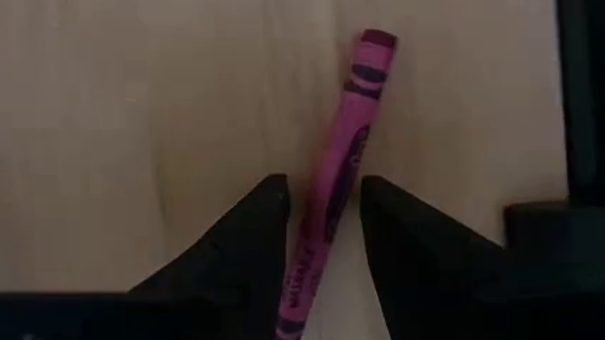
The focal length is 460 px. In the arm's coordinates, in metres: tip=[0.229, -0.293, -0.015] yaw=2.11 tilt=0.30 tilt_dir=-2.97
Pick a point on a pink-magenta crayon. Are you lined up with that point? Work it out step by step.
Pink-magenta crayon: at (346, 132)
Where the gripper would land: (327, 194)
Offset right in the image: about 0.002 m
Offset up in the image: about 0.016 m
Image right, in the arm's axes = (cos(yaw), sin(yaw)) = (cos(2.11), sin(2.11)) = (-0.513, 0.858)
Image up, in the arm's axes = (-sin(yaw), cos(yaw)) = (-0.858, -0.513)
Move = offset right * image right + offset up * image up = 0.002 * (-0.513, 0.858) + 0.016 * (-0.858, -0.513) = (-0.015, -0.006) m
New position = tip + move = (0.229, -0.293) + (-0.015, -0.006) = (0.214, -0.299) m
Length of the move = sqrt((-0.015)^2 + (-0.006)^2) = 0.016 m
Lined up (within 0.02 m)? 0.016 < 0.02, so yes
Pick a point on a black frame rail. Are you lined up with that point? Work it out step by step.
Black frame rail: at (598, 25)
Where the gripper would land: (327, 194)
Offset right in the image: about 0.063 m
Offset up in the image: about 0.041 m
Image right, in the arm's axes = (cos(yaw), sin(yaw)) = (cos(2.11), sin(2.11)) = (-0.513, 0.858)
Image up, in the arm's axes = (-sin(yaw), cos(yaw)) = (-0.858, -0.513)
Move = offset right * image right + offset up * image up = 0.063 * (-0.513, 0.858) + 0.041 * (-0.858, -0.513) = (-0.067, 0.033) m
New position = tip + move = (0.229, -0.293) + (-0.067, 0.033) = (0.162, -0.260) m
Length of the move = sqrt((-0.067)^2 + 0.033^2) = 0.075 m
Lined up (within 0.02 m)? 0.075 >= 0.02, so no
